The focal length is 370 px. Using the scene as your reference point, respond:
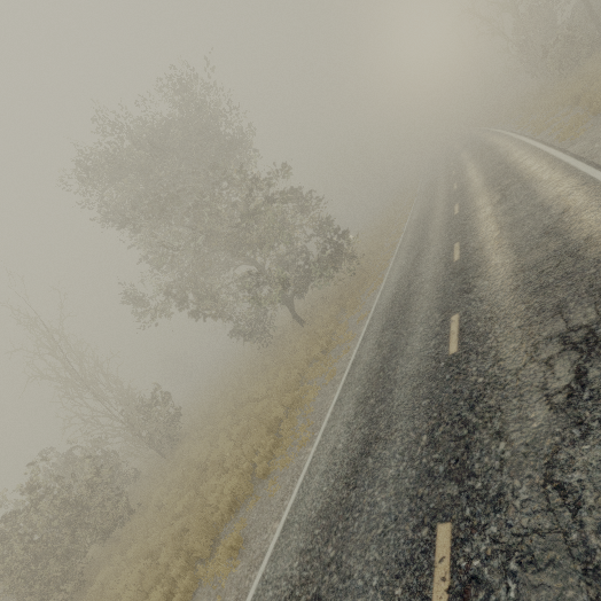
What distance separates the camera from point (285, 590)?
199 inches

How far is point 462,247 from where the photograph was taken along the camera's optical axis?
11560 mm

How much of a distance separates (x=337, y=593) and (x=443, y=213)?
1674 centimetres

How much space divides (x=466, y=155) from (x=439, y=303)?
79.7 ft

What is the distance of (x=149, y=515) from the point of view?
43.1 ft

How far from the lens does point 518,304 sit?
6632mm

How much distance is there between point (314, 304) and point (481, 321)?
17978 millimetres

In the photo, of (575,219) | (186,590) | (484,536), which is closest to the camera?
(484,536)

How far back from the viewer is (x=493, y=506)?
377cm

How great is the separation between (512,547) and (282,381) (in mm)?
12321

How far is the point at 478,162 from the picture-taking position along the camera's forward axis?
22183 millimetres

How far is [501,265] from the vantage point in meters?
8.47

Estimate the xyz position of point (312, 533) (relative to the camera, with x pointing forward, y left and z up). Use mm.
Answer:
(5633, -193, -3745)

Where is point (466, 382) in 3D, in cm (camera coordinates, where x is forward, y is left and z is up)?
(586, -267, -134)

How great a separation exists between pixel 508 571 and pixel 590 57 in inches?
1157

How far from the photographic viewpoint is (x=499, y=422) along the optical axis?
15.3 feet

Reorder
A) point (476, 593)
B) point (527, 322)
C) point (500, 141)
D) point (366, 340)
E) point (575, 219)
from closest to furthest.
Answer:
point (476, 593) → point (527, 322) → point (575, 219) → point (366, 340) → point (500, 141)

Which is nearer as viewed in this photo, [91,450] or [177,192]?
[177,192]

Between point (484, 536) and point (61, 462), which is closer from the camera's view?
point (484, 536)

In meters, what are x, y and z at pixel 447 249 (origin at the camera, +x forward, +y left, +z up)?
(12.54, -4.97, 1.68)

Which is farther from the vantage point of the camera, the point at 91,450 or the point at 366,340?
the point at 91,450

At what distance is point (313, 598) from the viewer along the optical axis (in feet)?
14.8
